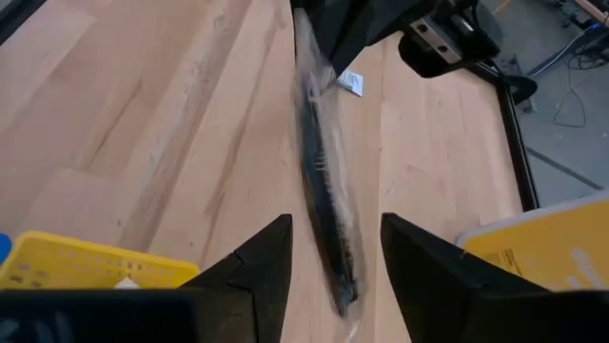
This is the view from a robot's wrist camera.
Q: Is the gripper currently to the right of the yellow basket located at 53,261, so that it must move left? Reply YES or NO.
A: YES
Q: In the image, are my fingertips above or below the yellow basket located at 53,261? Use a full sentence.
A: In the image, the fingertips are above the yellow basket located at 53,261.
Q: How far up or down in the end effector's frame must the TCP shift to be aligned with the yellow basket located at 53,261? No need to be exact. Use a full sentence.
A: The up/down move of the end effector in its own frame that lines it up with the yellow basket located at 53,261 is 7 cm down.
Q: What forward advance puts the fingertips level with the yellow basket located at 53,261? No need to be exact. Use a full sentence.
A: Moving straight along its axis, the tool tip reaches the level of the yellow basket located at 53,261 after 8 cm.
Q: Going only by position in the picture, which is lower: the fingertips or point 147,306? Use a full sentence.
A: Point 147,306 is lower in the picture.
